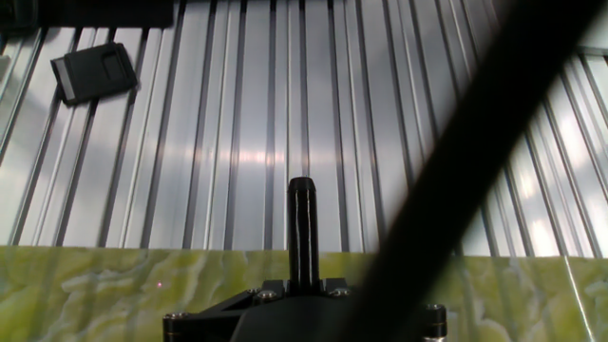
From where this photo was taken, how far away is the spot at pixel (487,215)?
47.9 centimetres
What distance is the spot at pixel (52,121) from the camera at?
47.8 centimetres
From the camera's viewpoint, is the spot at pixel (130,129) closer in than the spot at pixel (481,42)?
Yep
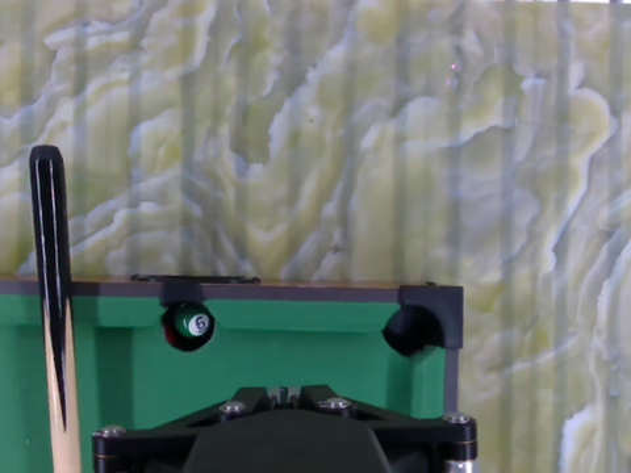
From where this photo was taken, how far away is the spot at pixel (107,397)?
38.4 centimetres
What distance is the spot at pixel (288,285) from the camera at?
38.8 centimetres
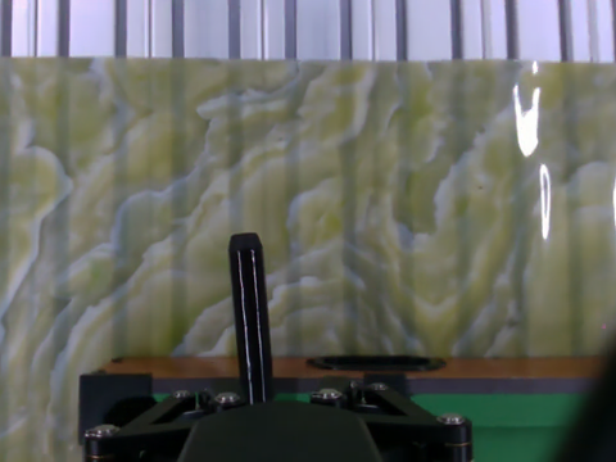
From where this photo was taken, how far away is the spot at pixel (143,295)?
40.0 centimetres
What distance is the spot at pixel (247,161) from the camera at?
41.2 centimetres
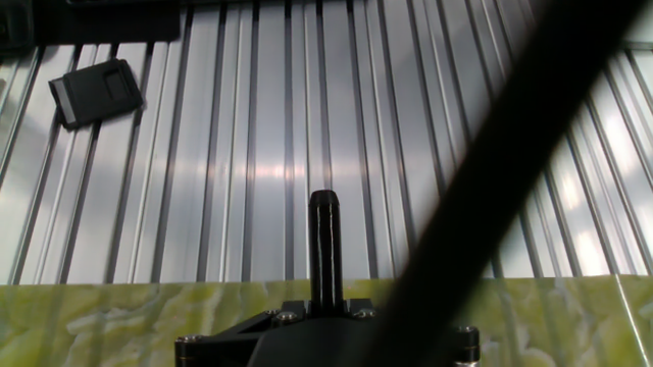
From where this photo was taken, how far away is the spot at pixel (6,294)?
40.1 centimetres
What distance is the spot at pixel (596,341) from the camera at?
42.3 centimetres
